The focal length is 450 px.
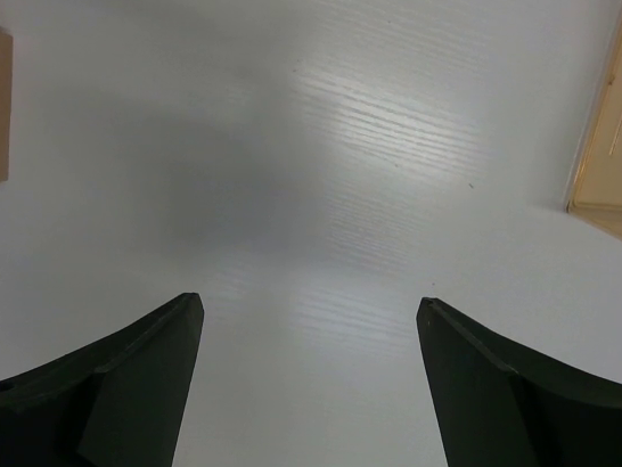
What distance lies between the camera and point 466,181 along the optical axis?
10.41 inches

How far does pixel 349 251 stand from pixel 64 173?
166 millimetres

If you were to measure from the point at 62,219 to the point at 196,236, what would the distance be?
7.5 centimetres

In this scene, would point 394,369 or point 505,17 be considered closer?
point 505,17

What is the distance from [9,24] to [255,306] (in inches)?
7.71

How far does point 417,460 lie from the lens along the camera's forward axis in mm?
328

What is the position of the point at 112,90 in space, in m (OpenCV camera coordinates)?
(-0.104, -0.074, 0.234)

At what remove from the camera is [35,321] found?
27.0 centimetres

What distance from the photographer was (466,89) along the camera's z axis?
248mm

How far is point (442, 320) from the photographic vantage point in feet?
0.393

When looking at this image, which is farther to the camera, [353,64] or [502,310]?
[502,310]

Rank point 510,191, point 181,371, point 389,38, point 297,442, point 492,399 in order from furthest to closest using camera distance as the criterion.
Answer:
point 297,442 > point 510,191 > point 389,38 > point 181,371 > point 492,399

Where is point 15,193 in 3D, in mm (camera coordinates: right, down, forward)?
(-163, -22, 246)

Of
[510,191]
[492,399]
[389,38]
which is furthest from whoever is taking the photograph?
[510,191]

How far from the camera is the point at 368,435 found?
1.041ft

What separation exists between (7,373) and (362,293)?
229 millimetres

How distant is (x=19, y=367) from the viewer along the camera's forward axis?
0.913 feet

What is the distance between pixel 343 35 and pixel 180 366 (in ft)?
0.610

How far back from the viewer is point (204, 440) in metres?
0.307

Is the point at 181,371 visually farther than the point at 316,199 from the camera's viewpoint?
No

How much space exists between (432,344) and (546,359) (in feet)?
0.138

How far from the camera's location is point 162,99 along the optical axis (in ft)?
0.779

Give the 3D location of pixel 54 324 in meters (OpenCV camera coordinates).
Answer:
(-0.157, 0.055, 0.271)
